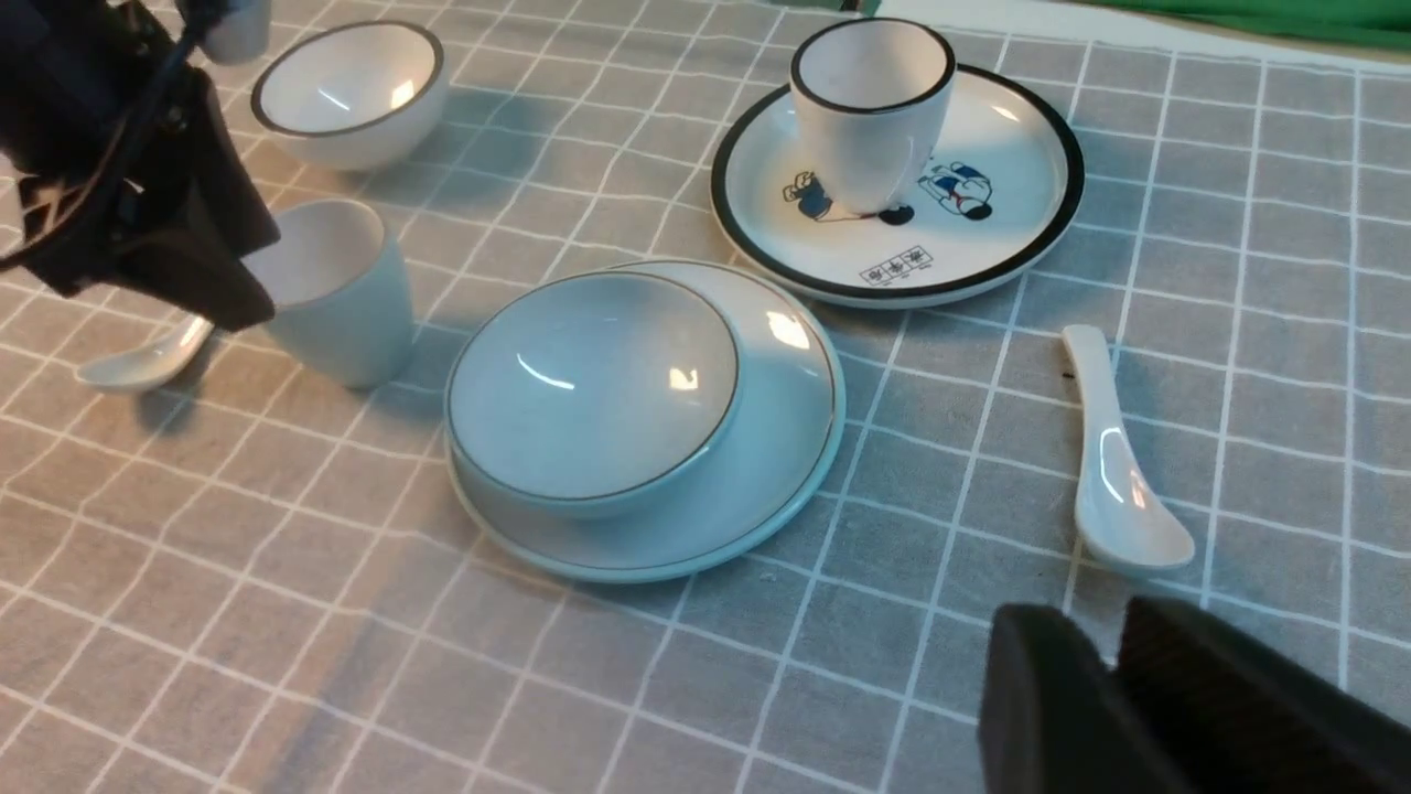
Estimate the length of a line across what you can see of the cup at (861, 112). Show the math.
True size ~ 7.3 cm
Edges: (792, 97), (940, 130)
Size in pixels = sqrt((940 - 792)**2 + (130 - 97)**2) = 152 px
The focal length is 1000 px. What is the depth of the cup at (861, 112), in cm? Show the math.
Depth = focal length * true size / size in pixels = 1000 * 7.3 / 152 = 48.0 cm
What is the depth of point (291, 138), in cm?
55.0
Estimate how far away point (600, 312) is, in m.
0.46
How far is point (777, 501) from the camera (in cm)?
41.9
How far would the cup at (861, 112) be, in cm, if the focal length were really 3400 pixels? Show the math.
Depth = focal length * true size / size in pixels = 3400 * 7.3 / 152 = 163.3 cm
